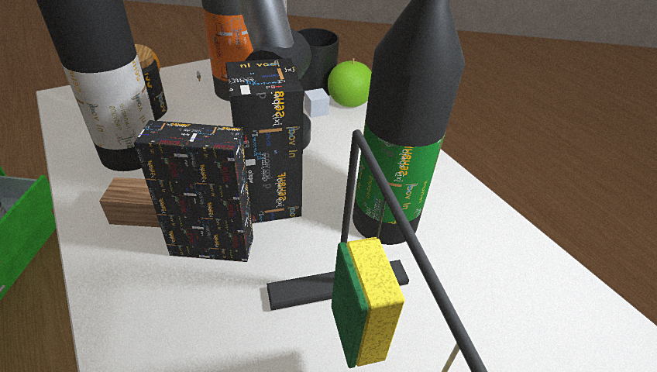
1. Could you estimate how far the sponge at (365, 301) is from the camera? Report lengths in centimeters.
About 28.1 cm.
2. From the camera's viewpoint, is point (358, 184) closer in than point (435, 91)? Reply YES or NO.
NO.
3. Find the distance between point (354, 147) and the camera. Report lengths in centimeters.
About 34.4 cm.
